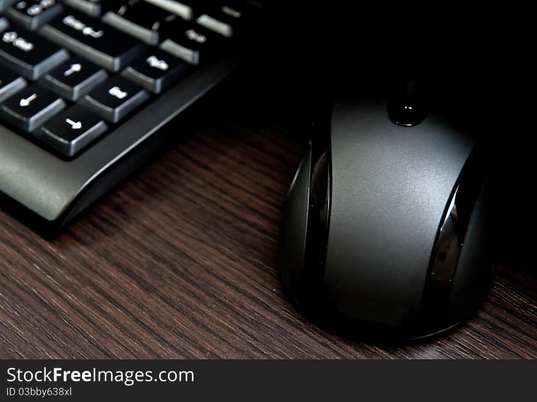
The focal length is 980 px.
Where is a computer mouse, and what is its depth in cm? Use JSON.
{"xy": [390, 215], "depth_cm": 26.4}
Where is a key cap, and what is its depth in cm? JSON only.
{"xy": [94, 41], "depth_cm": 33.2}
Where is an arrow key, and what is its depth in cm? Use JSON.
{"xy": [71, 130], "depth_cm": 30.3}
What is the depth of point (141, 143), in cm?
31.0
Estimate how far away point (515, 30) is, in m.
0.314
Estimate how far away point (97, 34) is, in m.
0.336
